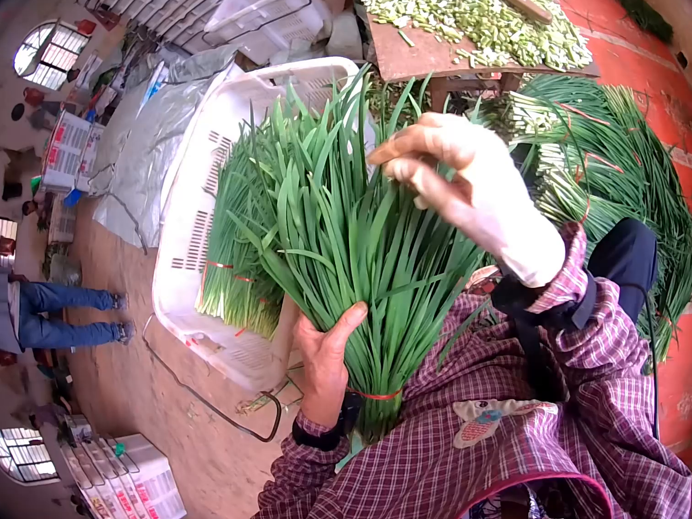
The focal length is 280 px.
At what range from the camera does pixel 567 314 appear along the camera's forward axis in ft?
0.564

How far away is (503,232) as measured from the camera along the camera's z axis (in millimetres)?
162

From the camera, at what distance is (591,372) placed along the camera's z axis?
183mm

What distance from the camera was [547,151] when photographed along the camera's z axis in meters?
0.467

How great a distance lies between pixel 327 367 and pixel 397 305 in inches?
4.11

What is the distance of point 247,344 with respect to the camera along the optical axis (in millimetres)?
642

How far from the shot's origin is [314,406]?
0.964ft

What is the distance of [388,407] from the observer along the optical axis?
13.95 inches

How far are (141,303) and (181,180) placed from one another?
110.3 cm

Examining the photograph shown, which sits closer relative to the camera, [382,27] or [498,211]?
[498,211]

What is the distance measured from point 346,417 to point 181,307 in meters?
0.602

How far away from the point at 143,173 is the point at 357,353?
82.7 cm

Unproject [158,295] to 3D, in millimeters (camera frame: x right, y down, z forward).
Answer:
(-514, 98, 639)

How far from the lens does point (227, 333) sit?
2.189 ft

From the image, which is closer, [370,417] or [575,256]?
[575,256]

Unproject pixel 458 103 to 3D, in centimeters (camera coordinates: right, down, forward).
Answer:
(33.2, -46.4, 69.0)

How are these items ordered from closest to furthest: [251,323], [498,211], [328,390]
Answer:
[498,211], [328,390], [251,323]

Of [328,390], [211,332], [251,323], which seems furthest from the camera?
[251,323]

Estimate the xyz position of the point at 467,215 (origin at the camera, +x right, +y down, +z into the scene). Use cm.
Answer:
(8.0, -2.9, 17.2)

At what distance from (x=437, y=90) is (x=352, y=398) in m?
0.665

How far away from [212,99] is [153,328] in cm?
116.8

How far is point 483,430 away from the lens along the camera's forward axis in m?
0.209

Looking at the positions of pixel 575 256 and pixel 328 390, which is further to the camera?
pixel 328 390
